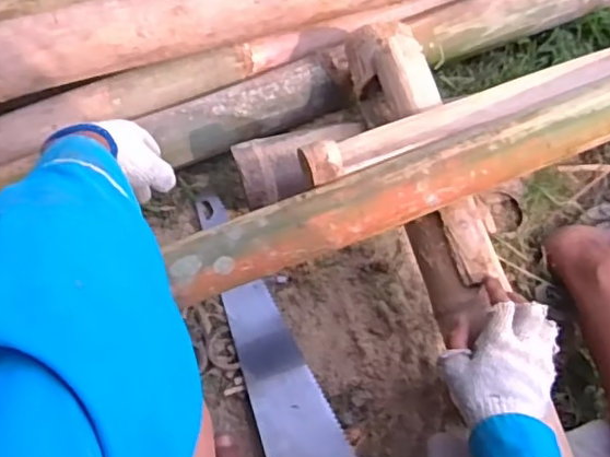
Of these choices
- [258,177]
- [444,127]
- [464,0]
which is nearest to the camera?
[444,127]

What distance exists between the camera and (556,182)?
3.078ft

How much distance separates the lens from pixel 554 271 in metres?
0.852

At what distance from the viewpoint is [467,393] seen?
61.4 cm

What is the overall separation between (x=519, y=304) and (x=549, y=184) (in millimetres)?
354

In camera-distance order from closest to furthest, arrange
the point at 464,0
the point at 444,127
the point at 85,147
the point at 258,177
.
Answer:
1. the point at 85,147
2. the point at 444,127
3. the point at 258,177
4. the point at 464,0

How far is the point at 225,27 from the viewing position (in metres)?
0.895

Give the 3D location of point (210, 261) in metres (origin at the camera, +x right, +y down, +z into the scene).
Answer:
(-0.092, 0.035, 0.651)

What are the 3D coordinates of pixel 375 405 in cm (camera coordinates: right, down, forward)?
(9.1, 22.6, 81.0)

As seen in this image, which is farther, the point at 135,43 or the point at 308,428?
the point at 135,43

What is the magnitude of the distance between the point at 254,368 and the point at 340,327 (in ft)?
0.409

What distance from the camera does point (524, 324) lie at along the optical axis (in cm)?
64.0

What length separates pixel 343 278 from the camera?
865 millimetres

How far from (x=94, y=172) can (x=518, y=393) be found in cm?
42.9

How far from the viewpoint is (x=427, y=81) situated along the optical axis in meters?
0.794

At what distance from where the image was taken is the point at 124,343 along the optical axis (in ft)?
1.142

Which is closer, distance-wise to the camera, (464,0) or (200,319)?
(200,319)

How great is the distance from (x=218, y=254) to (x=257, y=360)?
234 mm

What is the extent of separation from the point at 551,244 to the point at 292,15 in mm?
471

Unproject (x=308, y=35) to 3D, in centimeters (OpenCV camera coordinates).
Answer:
(0.8, -27.7, 97.0)

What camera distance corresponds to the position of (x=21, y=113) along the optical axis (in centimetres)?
91.9

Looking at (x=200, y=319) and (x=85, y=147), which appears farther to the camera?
(x=200, y=319)

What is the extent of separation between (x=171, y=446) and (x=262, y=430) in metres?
0.471
